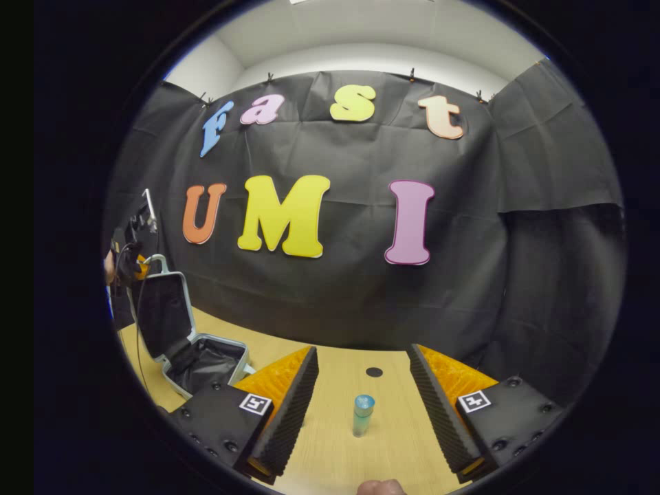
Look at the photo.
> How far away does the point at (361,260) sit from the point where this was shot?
80.2 cm.
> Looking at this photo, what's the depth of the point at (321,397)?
50.1 cm.
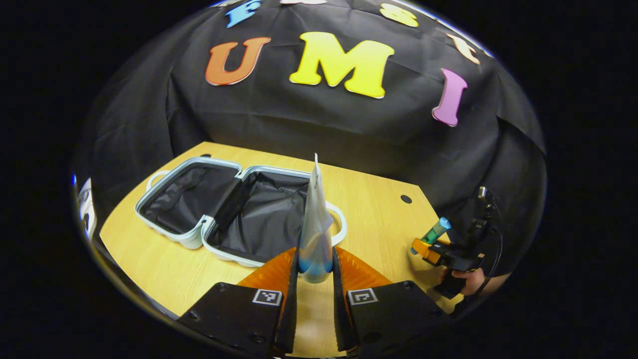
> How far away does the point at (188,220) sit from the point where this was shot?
23.8 cm.
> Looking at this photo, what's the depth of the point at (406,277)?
25.8 cm.
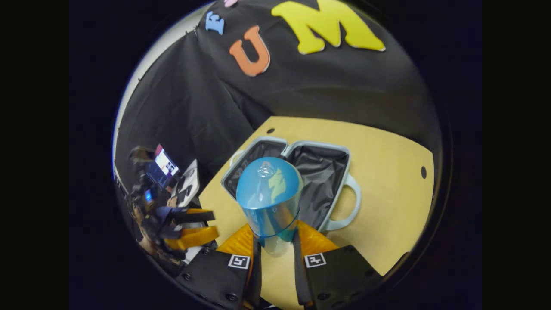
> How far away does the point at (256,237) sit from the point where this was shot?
10.0 cm.
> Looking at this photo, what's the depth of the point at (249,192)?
7.3 cm.
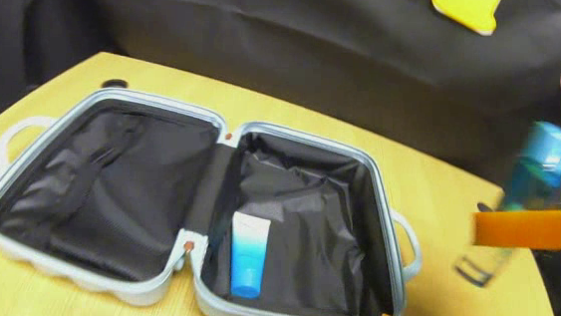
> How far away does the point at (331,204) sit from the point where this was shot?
44.6 cm.
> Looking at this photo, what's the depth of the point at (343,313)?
30.2 cm.
